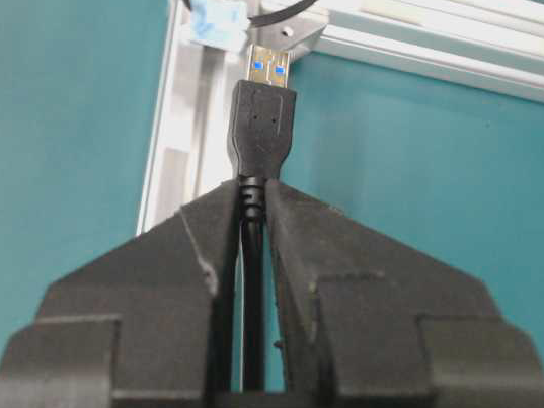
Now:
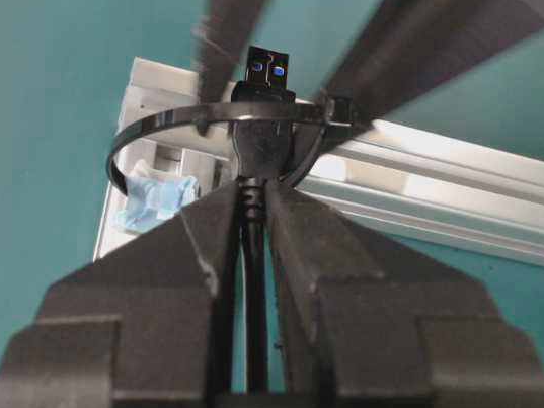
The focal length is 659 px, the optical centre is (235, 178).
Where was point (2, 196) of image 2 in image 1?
[81, 35]
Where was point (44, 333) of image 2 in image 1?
on the gripper
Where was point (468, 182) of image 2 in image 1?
[477, 19]
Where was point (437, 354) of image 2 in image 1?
on the gripper
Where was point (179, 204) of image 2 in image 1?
[234, 20]
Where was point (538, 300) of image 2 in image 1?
[542, 132]
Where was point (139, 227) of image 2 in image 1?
[202, 39]
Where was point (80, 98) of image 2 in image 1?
out of view
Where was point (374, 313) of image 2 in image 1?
on the gripper
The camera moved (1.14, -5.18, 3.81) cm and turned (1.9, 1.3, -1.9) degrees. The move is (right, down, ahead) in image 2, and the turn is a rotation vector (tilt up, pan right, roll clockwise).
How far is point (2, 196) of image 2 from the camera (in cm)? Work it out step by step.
Same point in image 1: (81, 35)
Lens distortion: small
With the camera's turn undone = (81, 35) rotated by (-1.9, -1.3, 1.9) degrees = (71, 52)
Disparity in y = 52 - 196 = -144 px
Pixels from centre = 52 - 178 = -126 px
Depth = (focal length × move down - pixels from centre × move ahead) / disparity = (659 × (-5.18) - (-126) × 3.81) / (-144) = (-3413.62 - (-480.06)) / (-144) = -2933.56 / (-144) = 20.4 cm
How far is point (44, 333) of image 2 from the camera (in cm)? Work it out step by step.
Same point in image 1: it moves with the camera, so can't triangulate
Depth ≈ 7.6 cm
